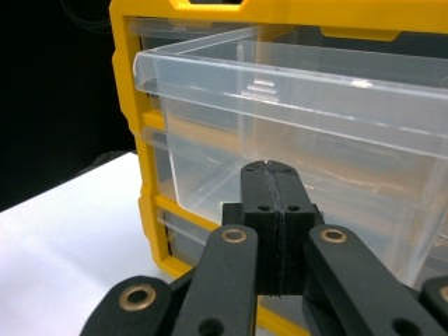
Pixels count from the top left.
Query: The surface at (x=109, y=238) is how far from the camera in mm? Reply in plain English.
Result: Its depth is about 456 mm.
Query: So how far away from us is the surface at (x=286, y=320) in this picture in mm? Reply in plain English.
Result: It's 305 mm away.
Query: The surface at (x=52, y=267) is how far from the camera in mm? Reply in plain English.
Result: The depth is 412 mm.
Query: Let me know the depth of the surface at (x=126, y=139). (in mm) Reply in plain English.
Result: That's 1694 mm.
